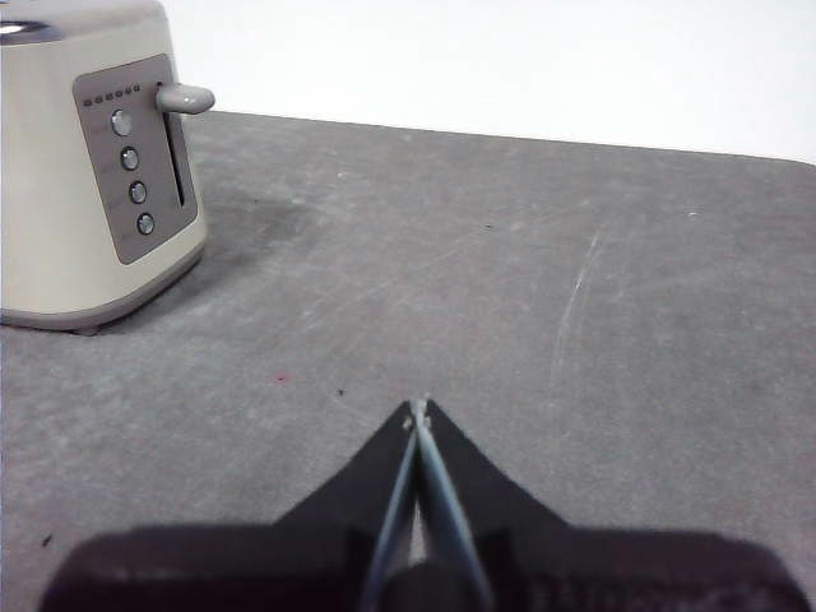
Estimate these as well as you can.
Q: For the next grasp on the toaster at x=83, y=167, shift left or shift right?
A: Left
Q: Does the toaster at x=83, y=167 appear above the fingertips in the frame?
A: Yes
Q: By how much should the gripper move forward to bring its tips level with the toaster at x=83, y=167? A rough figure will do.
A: 0.21 m
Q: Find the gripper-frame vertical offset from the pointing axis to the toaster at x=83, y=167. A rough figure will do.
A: Up 0.03 m
